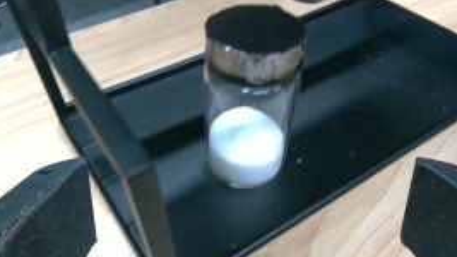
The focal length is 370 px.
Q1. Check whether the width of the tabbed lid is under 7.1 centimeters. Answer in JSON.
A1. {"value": true}

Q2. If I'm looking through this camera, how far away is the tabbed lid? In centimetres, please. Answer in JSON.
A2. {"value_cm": 19.4}

